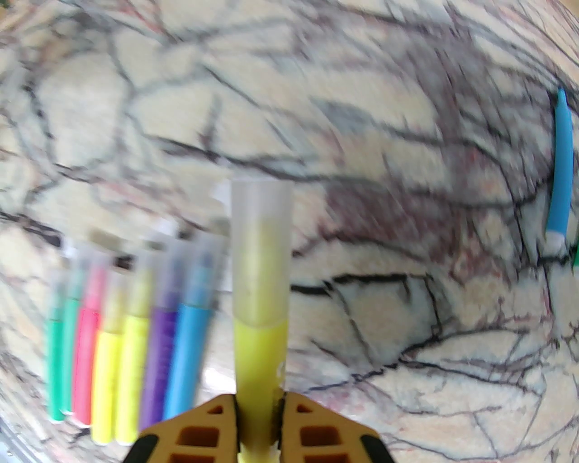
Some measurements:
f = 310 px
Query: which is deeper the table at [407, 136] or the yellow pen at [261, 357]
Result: table
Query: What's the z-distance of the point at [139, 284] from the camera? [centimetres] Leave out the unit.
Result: 14.6
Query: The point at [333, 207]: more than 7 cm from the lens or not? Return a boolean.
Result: True
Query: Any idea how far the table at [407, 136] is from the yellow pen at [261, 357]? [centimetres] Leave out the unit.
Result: 12.3
